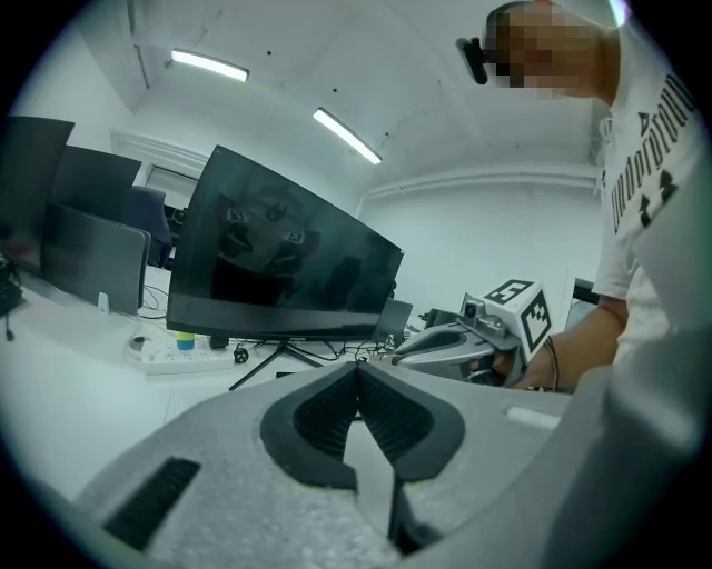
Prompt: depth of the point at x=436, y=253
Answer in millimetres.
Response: Approximately 2464 millimetres.

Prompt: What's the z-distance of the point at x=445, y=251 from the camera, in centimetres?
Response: Close to 236.4 centimetres.

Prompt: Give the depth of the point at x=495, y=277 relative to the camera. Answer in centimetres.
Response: Approximately 178.9 centimetres.

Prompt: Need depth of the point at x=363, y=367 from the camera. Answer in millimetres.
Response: It's about 102 millimetres away.

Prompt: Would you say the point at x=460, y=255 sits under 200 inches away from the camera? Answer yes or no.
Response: yes

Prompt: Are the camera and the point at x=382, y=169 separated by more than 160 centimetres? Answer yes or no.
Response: yes

